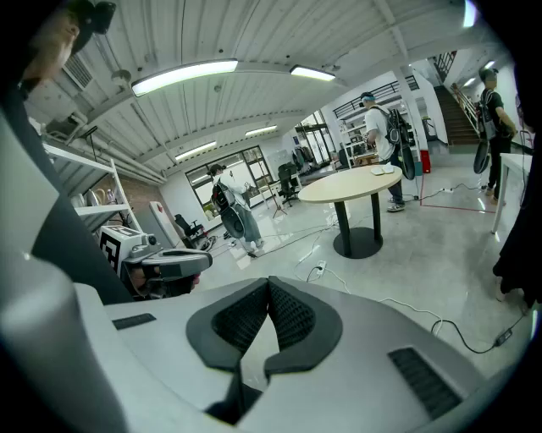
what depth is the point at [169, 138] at Approx. 234cm
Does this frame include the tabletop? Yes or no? Yes
